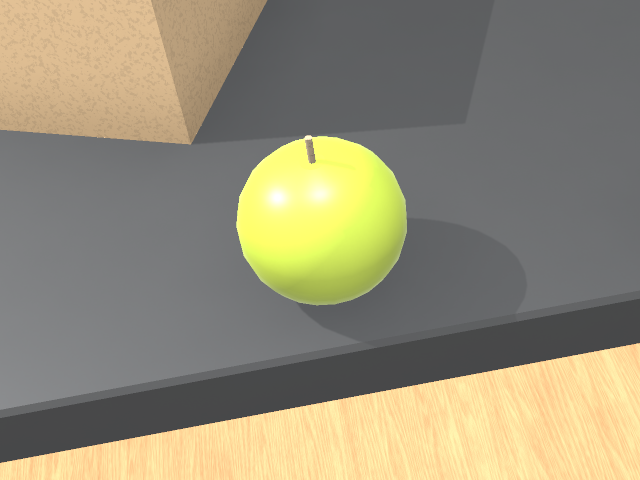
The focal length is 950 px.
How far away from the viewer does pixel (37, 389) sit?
The distance between the lens and pixel (37, 389) is 0.335 m.
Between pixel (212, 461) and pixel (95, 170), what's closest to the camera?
In the depth comparison of pixel (212, 461) and pixel (95, 170), the closer one is pixel (95, 170).
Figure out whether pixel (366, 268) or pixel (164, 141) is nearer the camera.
Between pixel (164, 141) and pixel (366, 268), the one closer to the camera is pixel (366, 268).
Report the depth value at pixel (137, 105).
Pixel (137, 105) appears at a camera distance of 0.413 m.
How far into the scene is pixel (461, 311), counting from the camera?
The camera sees pixel (461, 311) at a depth of 0.337 m.
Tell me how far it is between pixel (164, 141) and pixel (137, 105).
A straight line from pixel (164, 141) to pixel (137, 105) would be 0.021 m long.
